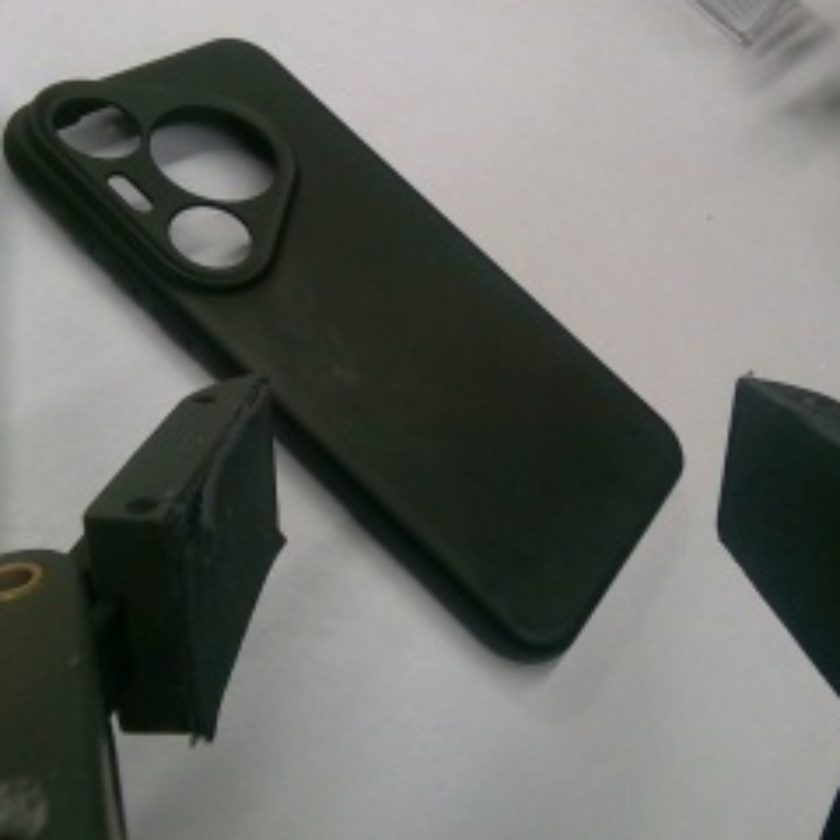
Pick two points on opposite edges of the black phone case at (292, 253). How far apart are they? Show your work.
Physical size ~ 16.0 cm
Edges: (113, 77), (614, 571)
Size in the image = sqrt((614 - 113)**2 + (571 - 77)**2) = 704 px
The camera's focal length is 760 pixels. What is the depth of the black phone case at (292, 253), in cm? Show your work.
Depth = focal length * physical size / size in the image = 760 * 16.0 / 704 = 17.3 cm
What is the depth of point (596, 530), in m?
0.167
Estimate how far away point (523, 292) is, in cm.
19.3
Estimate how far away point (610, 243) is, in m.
0.235
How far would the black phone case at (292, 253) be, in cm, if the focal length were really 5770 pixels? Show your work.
Depth = focal length * physical size / size in the image = 5770 * 16.0 / 704 = 131.1 cm
